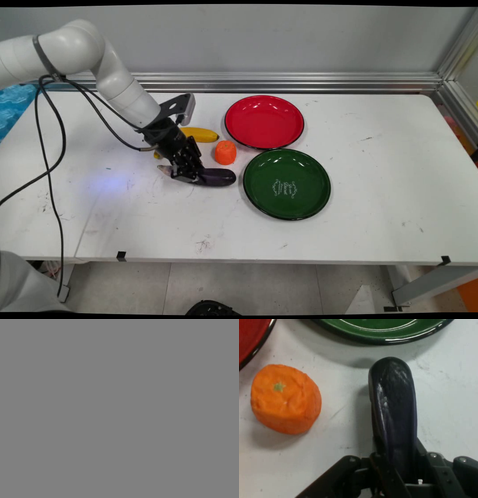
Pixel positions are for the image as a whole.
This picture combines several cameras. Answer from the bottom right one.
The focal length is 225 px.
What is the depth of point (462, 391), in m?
0.256
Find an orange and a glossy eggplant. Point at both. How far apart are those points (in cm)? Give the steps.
Orange: pixel (286, 398), depth ~ 18.2 cm
Glossy eggplant: pixel (393, 408), depth ~ 16.7 cm
Gap in the image plane ~ 8.5 cm
Depth gap = 18.2 - 16.7 = 1.5 cm
Straight-line distance = sqrt(gap in the image plane**2 + depth gap**2) = sqrt(8.5**2 + 1.5**2) = 8.6 cm
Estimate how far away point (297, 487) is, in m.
0.215
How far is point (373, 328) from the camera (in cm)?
25.8
